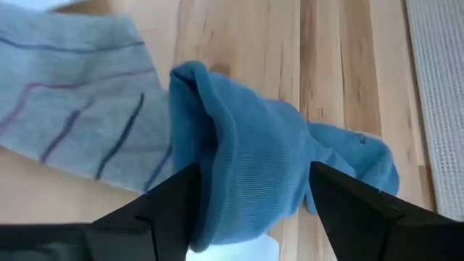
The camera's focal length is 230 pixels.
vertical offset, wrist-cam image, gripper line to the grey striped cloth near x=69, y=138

1.8 cm up

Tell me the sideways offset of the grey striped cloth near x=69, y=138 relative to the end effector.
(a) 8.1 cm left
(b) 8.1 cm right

a

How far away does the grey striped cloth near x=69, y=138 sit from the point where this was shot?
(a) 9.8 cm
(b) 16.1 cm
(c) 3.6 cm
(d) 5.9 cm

a

